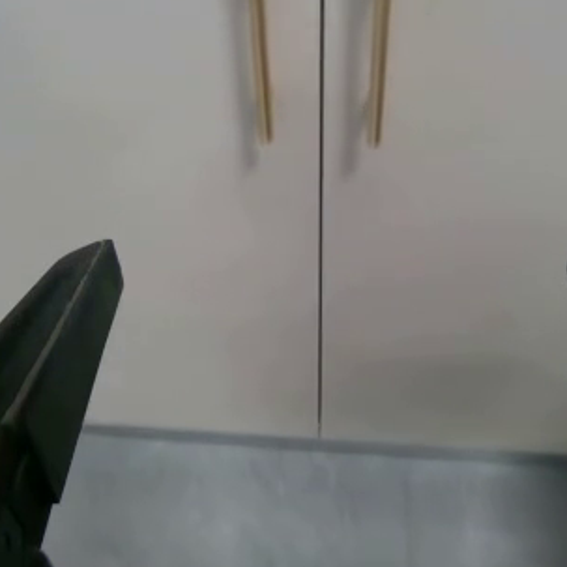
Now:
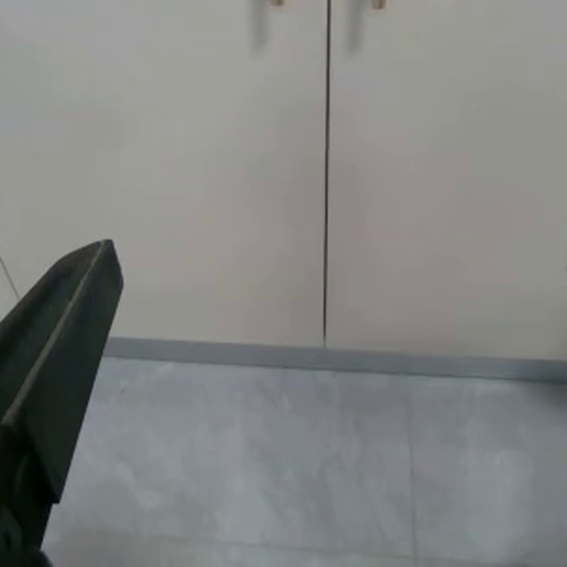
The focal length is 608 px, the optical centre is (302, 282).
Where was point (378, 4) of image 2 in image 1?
[375, 140]
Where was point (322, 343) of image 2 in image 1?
[316, 432]
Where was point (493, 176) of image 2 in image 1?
[496, 292]
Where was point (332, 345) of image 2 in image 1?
[326, 435]
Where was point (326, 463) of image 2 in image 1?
[322, 556]
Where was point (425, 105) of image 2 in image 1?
[425, 227]
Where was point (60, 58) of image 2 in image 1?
[36, 178]
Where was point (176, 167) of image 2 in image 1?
[162, 279]
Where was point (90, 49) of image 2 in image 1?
[67, 171]
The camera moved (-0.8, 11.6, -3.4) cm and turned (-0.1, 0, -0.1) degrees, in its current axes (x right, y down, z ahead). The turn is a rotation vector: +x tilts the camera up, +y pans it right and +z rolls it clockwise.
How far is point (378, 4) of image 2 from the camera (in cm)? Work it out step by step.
Match in image 1: (375, 140)
Lens distortion: small
With the camera's turn undone = (375, 140) rotated by (0.1, 0, 0.1) degrees = (375, 139)
Disparity in y = 139 − 4 = 135 px
Pixels from centre = 139 − 282 = -143 px
Depth = (focal length × move down − pixels from centre × move ahead) / disparity = (608 × 11.6 − (-143) × (-3.4)) / 135 = (7052.8 − 486.2) / 135 = 6566.6 / 135 = 48.6 cm
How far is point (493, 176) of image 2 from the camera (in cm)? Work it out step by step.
Match in image 1: (496, 292)
Lens distortion: small
With the camera's turn undone = (496, 292) rotated by (0.1, 0, 0.1) degrees = (496, 291)
Disparity in y = 291 − 176 = 115 px
Pixels from centre = 291 − 282 = 9 px
Depth = (focal length × move down − pixels from centre × move ahead) / disparity = (608 × 11.6 − 9 × (-3.4)) / 115 = (7052.8 − (-30.6)) / 115 = 7083.4 / 115 = 61.6 cm
